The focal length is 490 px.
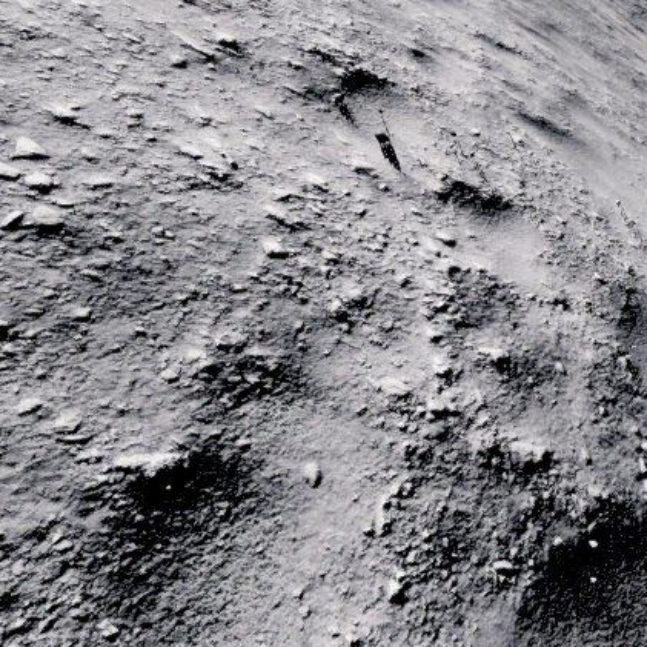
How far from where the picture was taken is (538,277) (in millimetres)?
2508

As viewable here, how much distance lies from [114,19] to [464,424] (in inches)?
86.7

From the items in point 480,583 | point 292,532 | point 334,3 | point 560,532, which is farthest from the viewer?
point 334,3

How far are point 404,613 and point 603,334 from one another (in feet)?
6.29

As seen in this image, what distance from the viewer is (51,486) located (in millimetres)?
1027

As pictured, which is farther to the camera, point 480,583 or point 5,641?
point 480,583

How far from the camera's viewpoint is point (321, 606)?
1.06 meters

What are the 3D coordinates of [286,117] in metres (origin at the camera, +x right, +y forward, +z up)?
(-0.16, 2.41, 0.94)

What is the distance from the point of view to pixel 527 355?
2.00m

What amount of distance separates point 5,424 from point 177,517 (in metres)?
0.40

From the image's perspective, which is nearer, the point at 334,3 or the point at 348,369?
the point at 348,369

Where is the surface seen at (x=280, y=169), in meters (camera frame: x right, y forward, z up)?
(-0.16, 2.09, 0.61)

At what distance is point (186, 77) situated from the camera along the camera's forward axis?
2.24 meters

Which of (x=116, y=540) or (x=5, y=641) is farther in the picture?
(x=116, y=540)

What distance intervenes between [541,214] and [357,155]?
4.53 feet

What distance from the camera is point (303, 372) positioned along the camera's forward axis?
1.46 metres

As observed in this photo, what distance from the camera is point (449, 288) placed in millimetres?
2069

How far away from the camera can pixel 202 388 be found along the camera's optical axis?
130cm

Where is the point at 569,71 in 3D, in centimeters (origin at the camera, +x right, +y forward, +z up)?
(346, 695, 350)

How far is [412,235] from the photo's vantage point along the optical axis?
2215 mm

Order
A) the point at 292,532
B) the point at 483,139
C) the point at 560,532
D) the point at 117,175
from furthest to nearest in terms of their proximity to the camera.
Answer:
the point at 483,139 > the point at 117,175 > the point at 560,532 > the point at 292,532

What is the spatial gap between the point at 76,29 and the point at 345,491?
203 centimetres

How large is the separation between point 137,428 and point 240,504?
0.30 m
